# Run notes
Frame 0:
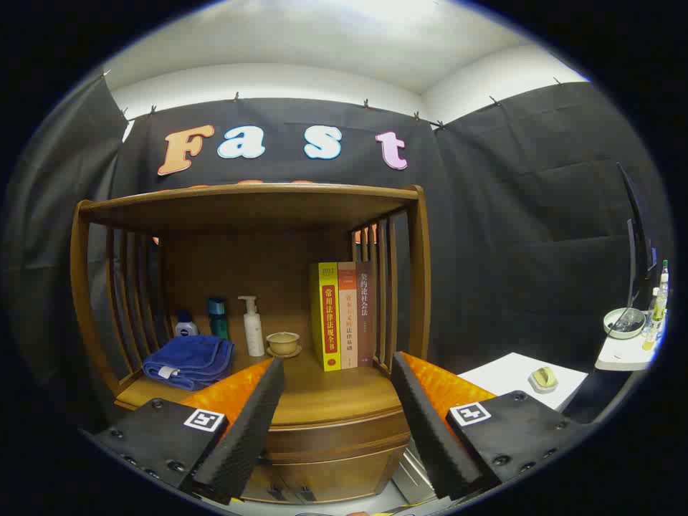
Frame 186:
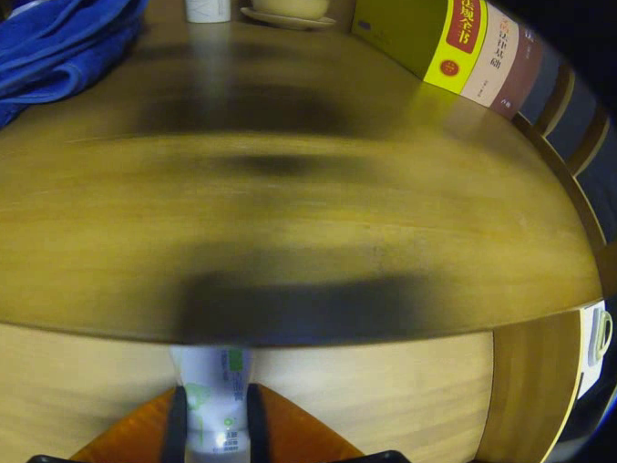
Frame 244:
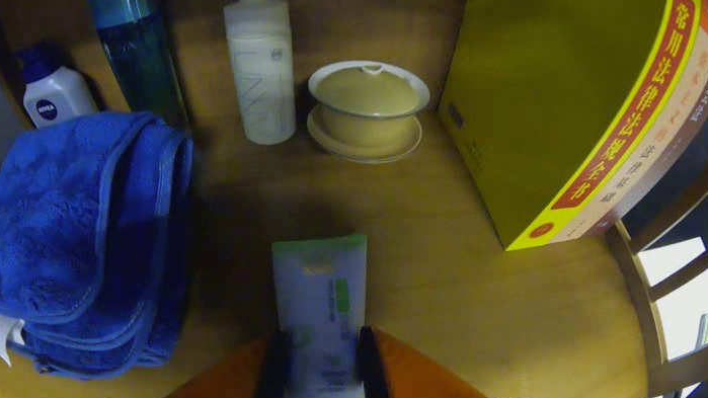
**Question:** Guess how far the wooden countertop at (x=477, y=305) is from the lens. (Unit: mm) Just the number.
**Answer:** 184

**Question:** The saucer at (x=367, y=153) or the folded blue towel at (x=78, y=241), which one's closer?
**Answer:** folded blue towel

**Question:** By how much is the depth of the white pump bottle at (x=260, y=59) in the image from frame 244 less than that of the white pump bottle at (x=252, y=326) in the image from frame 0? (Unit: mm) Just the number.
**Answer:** 347

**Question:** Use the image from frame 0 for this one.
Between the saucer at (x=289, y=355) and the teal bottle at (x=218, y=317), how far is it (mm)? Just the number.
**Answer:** 216

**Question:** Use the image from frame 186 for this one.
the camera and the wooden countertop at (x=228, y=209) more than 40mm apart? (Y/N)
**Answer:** Y

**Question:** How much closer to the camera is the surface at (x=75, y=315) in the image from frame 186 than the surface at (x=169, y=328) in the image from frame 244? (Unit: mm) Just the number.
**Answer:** 80

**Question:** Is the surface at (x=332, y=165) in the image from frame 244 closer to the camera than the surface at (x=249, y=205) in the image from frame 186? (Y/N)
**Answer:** N

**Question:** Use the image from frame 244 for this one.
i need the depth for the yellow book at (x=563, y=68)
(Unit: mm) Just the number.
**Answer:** 136

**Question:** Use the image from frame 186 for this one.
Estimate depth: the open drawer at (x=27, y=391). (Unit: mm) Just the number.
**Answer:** 105

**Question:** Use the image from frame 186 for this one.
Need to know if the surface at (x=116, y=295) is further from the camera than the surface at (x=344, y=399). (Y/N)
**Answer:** N

